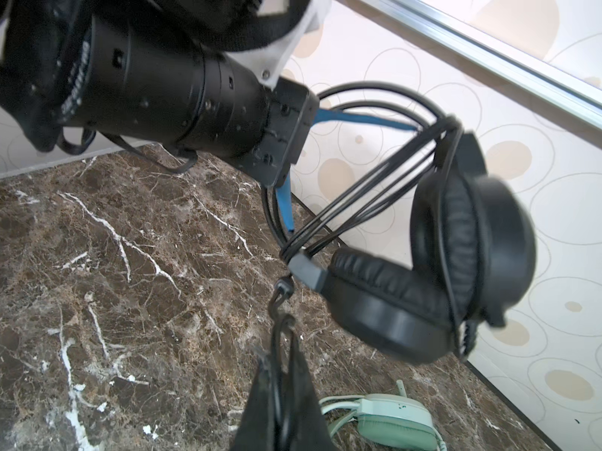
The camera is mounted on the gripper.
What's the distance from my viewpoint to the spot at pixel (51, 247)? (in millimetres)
The camera is 390 millimetres from the spot at pixel (51, 247).

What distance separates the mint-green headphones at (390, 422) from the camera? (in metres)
About 0.346 metres from the camera.

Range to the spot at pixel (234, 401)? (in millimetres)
Its depth is about 363 millimetres.

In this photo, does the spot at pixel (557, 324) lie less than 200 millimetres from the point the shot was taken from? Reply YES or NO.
NO

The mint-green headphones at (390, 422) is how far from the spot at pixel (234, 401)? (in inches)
Close to 8.5 inches.

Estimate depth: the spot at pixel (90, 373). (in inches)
Depth: 12.6 inches.

